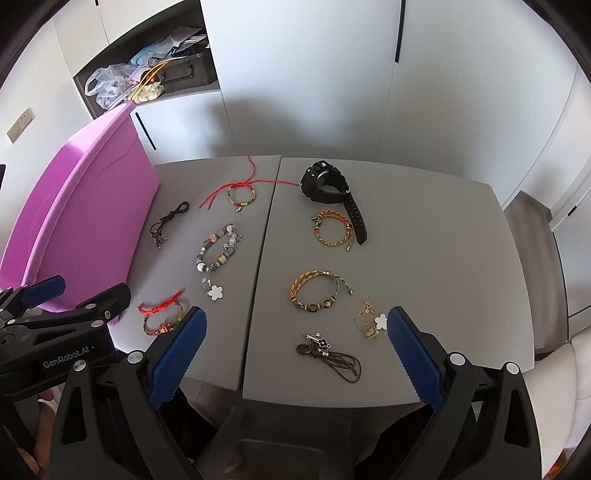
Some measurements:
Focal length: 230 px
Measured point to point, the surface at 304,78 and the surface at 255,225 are 0.452 meters apart.
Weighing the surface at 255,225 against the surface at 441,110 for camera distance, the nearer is the surface at 255,225.
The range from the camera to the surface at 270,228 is 0.320 meters.
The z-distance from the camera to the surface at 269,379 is 0.227 meters.
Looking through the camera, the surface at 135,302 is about 0.272 meters away.
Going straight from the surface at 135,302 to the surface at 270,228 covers 0.238 meters.
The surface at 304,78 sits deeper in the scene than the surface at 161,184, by 0.087 meters.
